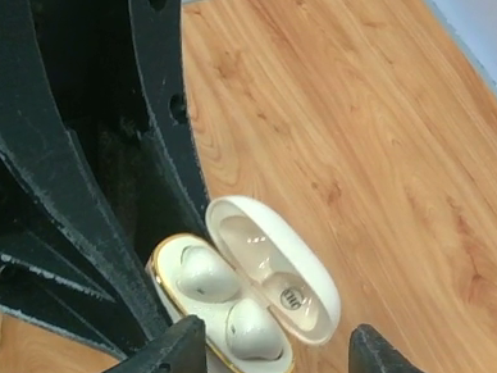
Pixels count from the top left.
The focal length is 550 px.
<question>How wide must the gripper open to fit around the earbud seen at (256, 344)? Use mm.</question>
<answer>15 mm.</answer>
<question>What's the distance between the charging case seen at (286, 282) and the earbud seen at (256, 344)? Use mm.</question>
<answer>20 mm.</answer>
